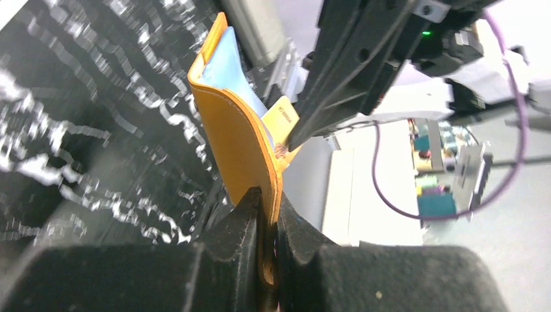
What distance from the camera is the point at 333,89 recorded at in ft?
0.63

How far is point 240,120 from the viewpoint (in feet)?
0.41

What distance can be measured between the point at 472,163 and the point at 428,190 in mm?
2075

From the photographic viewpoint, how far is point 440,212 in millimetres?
2387

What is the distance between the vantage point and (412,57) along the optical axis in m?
0.29

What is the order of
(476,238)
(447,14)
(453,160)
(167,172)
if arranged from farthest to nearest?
(476,238), (453,160), (167,172), (447,14)

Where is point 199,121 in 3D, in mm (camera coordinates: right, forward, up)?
(-102, 408, 54)

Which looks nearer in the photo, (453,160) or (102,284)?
(102,284)

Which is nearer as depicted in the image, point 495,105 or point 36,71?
point 36,71

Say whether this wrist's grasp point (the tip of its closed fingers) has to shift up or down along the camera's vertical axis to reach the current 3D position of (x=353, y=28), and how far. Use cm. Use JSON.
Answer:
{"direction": "up", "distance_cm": 10.5}

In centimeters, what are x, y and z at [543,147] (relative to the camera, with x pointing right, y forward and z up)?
(243.3, 247.3, 10.2)

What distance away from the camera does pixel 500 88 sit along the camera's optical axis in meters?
0.39

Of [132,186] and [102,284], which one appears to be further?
[132,186]

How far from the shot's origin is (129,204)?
295 millimetres

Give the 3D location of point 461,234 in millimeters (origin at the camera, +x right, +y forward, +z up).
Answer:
(1603, 2336, -641)

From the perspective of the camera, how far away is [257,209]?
0.11 meters

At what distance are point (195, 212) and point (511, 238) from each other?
108.06 inches

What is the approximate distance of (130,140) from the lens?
12.04 inches

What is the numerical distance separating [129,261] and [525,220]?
3029mm

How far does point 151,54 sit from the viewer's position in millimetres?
346

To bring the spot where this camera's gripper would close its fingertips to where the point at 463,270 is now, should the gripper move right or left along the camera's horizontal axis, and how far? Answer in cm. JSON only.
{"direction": "right", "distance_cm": 2.4}

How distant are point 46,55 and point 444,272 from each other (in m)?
0.32

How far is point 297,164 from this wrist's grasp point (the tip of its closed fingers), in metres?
0.55

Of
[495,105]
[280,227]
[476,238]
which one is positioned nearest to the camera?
[280,227]

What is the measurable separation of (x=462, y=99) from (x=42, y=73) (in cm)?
55.4

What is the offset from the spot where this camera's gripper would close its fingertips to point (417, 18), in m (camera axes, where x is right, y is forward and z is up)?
(0.101, 0.037, 0.112)

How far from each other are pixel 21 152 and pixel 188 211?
0.615ft
